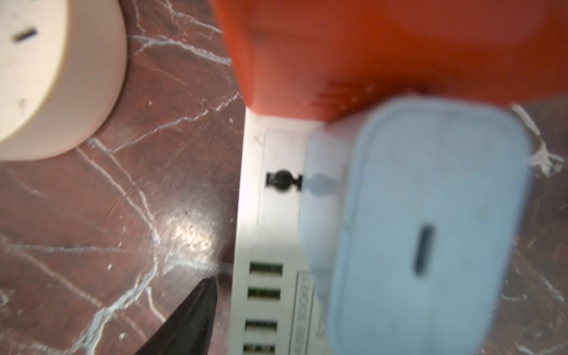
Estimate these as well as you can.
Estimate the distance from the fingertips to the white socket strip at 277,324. 16 mm
